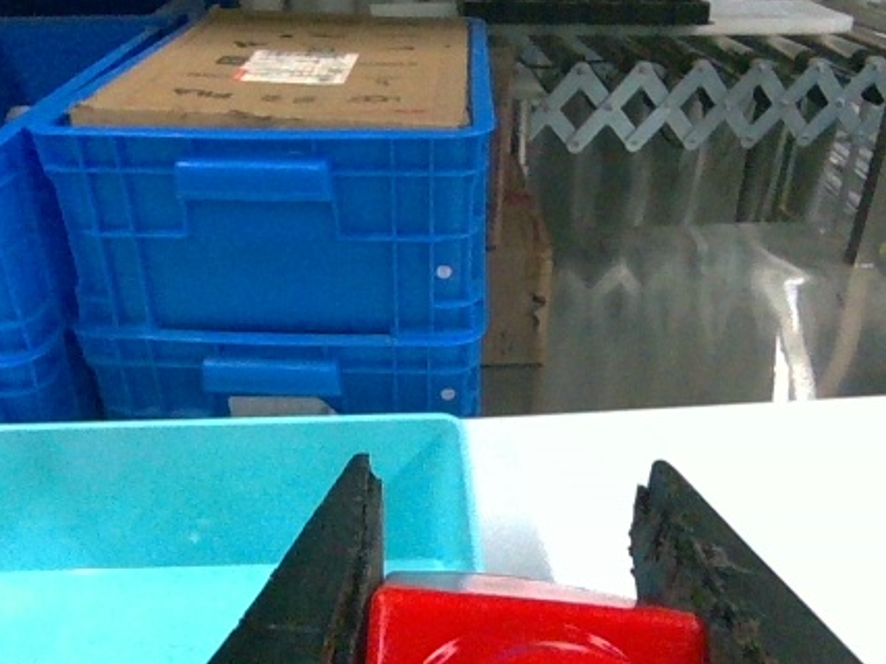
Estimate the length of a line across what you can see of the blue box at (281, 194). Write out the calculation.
Real span ≈ 30.0 cm
Edge pixels: (65, 215), (486, 175)
Span in the image = sqrt((486 - 65)^2 + (215 - 175)^2) = 423 px
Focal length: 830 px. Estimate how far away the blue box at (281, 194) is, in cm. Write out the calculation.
Distance from the camera = focal length * real span / span in the image = 830 * 30.0 / 423 = 58.9 cm
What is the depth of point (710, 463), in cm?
57.0
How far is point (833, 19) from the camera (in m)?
1.626
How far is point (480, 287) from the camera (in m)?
0.626
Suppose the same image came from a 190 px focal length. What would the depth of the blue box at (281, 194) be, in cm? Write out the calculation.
Distance from the camera = focal length * real span / span in the image = 190 * 30.0 / 423 = 13.5 cm
